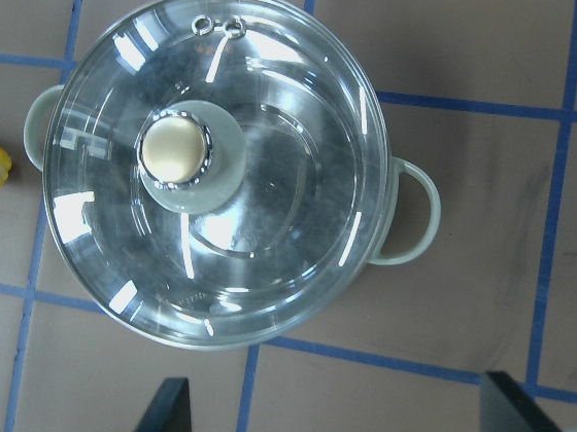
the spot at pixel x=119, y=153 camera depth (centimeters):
37.0
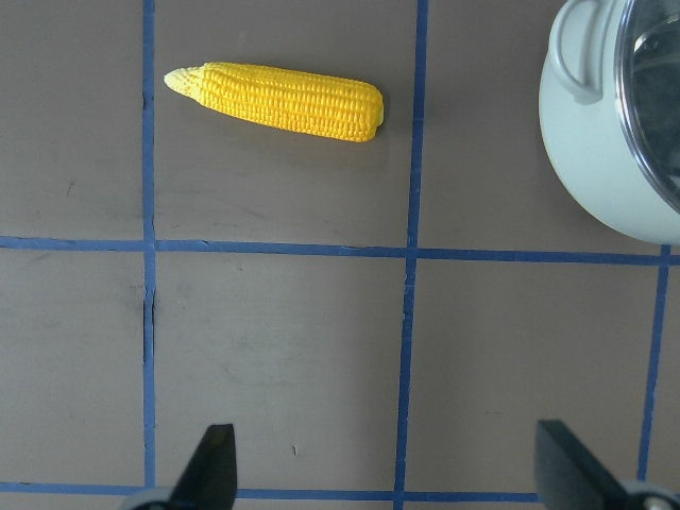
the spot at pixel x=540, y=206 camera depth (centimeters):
45.3
